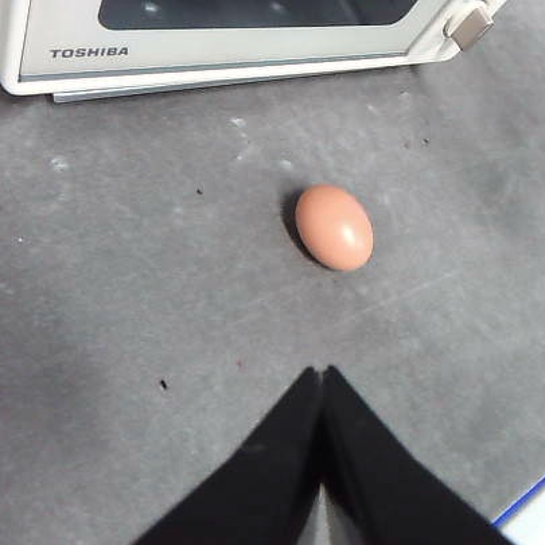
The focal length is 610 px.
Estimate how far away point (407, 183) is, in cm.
47.6
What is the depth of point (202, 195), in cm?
37.9
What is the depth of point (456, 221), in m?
0.483
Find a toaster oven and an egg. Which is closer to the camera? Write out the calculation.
Toaster oven: at (89, 3), depth ≈ 28.6 cm
Egg: at (334, 228), depth ≈ 37.4 cm
Comparison: 28.6 < 37.4
Answer: toaster oven
